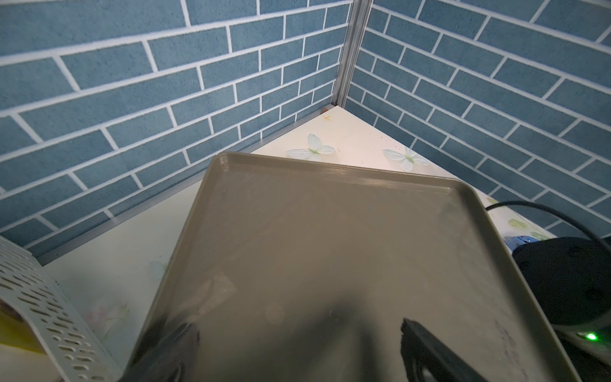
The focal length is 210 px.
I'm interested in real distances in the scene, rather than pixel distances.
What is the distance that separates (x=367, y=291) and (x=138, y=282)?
32.6 cm

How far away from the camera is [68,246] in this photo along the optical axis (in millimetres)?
322

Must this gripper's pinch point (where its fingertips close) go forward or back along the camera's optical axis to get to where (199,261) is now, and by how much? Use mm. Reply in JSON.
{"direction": "forward", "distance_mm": 22}

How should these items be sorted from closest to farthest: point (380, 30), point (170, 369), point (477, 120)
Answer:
point (170, 369)
point (477, 120)
point (380, 30)

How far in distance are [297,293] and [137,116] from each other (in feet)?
1.128

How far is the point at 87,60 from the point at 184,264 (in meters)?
0.282

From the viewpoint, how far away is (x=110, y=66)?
25.5 centimetres

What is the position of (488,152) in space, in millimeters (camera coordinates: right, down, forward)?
(427, -108, 478)

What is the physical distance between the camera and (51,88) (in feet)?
0.760

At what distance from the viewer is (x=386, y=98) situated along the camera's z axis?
575 mm

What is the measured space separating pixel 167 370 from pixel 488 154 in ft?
2.112

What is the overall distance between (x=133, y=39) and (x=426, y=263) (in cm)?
37.5

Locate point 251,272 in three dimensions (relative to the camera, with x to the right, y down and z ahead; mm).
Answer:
(-26, 34, 116)

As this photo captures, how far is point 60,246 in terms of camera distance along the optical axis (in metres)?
0.328

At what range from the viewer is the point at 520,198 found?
0.479m

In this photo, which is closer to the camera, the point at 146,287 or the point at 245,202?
the point at 245,202

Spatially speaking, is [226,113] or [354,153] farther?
[354,153]

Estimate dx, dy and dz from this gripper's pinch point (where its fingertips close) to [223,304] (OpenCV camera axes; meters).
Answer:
(-0.038, -0.004, 0.011)

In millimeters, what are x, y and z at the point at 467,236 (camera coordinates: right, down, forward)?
(114, 20, 143)

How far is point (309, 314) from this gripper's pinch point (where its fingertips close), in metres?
0.013

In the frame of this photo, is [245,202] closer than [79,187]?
Yes

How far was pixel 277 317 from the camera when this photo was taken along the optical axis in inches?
4.14

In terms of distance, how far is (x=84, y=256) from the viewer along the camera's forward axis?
31.1cm

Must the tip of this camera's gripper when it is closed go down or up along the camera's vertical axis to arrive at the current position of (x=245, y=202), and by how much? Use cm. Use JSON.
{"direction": "up", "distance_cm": 5.1}

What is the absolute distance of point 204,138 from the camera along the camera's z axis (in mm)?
409

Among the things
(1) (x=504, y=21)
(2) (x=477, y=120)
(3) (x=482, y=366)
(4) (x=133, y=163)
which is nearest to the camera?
(3) (x=482, y=366)

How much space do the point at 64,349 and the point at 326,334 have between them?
0.256 meters
